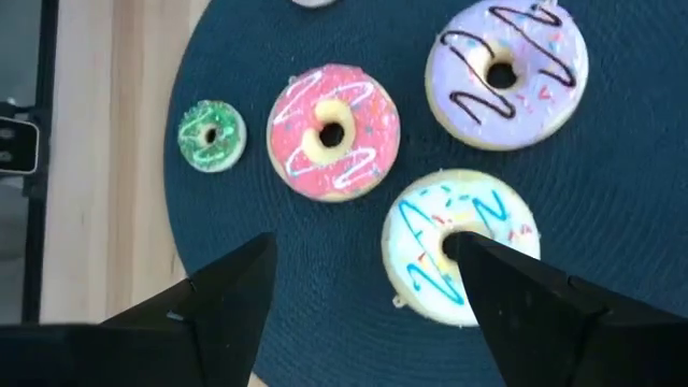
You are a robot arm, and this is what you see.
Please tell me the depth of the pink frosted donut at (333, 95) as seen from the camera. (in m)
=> Roughly 0.202 metres
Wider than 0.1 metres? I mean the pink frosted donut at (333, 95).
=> No
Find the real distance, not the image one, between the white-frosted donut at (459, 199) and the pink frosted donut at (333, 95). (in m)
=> Roughly 0.091 metres
